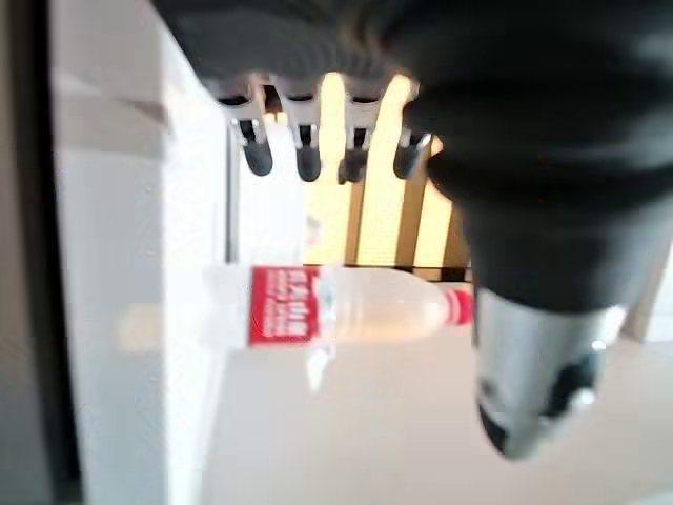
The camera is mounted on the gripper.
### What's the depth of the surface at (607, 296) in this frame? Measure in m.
0.060m

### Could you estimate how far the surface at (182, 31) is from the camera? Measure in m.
0.071m

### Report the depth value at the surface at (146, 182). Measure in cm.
12.3cm

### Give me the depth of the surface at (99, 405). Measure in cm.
13.7cm

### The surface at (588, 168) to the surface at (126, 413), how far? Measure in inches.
7.0in

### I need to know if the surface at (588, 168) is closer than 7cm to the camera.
yes

